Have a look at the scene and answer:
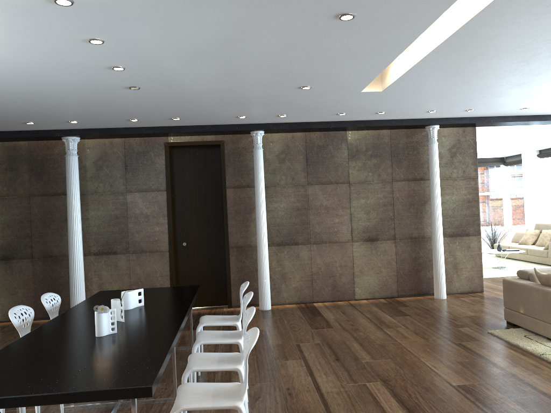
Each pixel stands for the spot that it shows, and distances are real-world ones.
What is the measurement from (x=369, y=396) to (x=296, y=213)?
4307 mm

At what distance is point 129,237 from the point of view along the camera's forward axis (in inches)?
308

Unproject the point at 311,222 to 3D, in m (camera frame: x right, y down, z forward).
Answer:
(0.62, 0.28, 8.08)

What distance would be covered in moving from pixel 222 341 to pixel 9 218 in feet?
16.9

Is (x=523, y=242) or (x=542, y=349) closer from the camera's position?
(x=542, y=349)

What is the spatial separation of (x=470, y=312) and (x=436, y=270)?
1.16 m

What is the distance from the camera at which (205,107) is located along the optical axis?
628cm

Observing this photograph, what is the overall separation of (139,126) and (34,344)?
14.9ft

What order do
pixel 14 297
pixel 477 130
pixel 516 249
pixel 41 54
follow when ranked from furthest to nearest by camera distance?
pixel 516 249, pixel 477 130, pixel 14 297, pixel 41 54

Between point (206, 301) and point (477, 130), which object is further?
point (477, 130)

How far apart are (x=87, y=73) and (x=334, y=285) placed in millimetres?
5216

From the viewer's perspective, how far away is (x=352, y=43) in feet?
13.3

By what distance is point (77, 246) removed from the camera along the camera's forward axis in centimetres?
746

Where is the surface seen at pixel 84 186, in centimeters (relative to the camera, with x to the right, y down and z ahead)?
(-311, -32, 778)

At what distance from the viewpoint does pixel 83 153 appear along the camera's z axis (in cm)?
778

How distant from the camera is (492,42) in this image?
4184 millimetres

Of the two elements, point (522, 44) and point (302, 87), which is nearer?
point (522, 44)

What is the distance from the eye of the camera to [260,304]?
7.73 meters

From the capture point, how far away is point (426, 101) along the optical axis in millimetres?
6506

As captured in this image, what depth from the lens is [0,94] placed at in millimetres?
5185

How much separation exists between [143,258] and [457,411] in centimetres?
554

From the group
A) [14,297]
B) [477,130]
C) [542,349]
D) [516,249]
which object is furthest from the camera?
[516,249]

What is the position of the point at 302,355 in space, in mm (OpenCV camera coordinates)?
(293, 1637, 5251)
